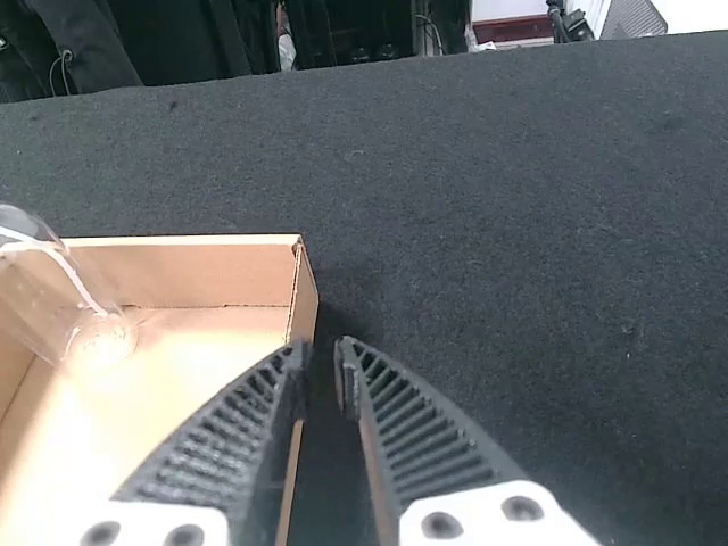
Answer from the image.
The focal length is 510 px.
In the real scene, the surface at (x=402, y=410) and the surface at (x=336, y=123) are separated by 29 centimeters, point to point.
From the viewpoint of this photo, the surface at (x=481, y=94) is 36 centimeters away.
The camera sees the surface at (x=178, y=187) at a depth of 34 centimeters.
In camera coordinates, the surface at (x=331, y=485) has a depth of 22 centimeters.
As for the surface at (x=402, y=410) and the surface at (x=302, y=40), the farther away is the surface at (x=302, y=40).
Of the surface at (x=336, y=123) and the surface at (x=685, y=233), the shallower in depth is the surface at (x=685, y=233).
